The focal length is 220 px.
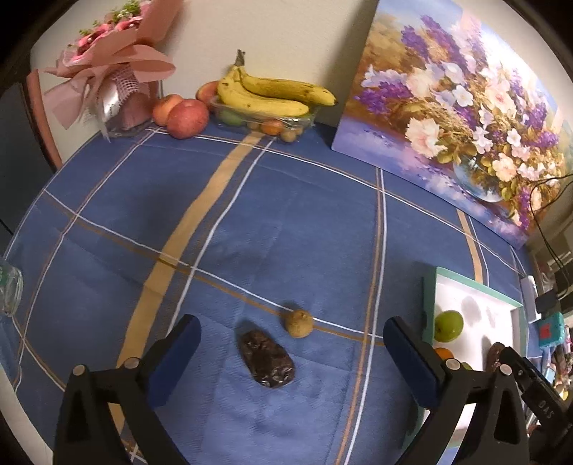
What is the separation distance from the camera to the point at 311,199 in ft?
0.935

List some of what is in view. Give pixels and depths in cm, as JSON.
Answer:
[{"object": "dark brown oblong fruit", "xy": [266, 357], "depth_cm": 16.2}, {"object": "blue tablecloth", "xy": [286, 221], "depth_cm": 26.0}, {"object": "small tan round fruit", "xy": [299, 323], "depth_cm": 18.5}]

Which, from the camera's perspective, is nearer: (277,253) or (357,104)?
(277,253)

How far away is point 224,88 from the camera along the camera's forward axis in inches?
11.41

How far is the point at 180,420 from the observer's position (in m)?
0.136

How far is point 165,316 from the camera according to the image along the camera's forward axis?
183 millimetres

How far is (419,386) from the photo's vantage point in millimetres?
64

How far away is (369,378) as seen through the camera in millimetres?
185

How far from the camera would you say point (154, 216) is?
0.765ft

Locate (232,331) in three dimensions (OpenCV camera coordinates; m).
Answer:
(-0.053, 0.075, 0.190)

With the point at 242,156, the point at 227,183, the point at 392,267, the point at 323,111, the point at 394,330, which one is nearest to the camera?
the point at 394,330

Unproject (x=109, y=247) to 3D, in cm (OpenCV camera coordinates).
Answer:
(-22.0, -0.5, 20.2)

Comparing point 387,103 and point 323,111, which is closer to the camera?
point 387,103

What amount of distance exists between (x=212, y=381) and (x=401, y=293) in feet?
0.749

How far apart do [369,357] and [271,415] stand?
0.114m

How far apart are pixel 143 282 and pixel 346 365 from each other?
0.738 feet

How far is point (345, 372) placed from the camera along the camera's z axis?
0.611ft

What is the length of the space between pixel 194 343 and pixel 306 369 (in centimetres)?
12.5
